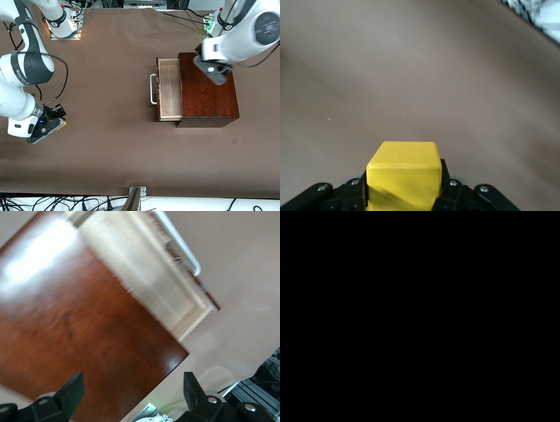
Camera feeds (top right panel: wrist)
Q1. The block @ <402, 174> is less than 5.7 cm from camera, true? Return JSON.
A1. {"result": false}

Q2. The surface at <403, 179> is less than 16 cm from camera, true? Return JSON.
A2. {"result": true}

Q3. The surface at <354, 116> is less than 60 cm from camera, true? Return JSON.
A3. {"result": true}

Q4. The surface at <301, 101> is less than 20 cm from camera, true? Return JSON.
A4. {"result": false}

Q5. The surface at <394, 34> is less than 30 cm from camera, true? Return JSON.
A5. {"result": false}

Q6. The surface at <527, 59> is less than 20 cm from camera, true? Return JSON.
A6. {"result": false}

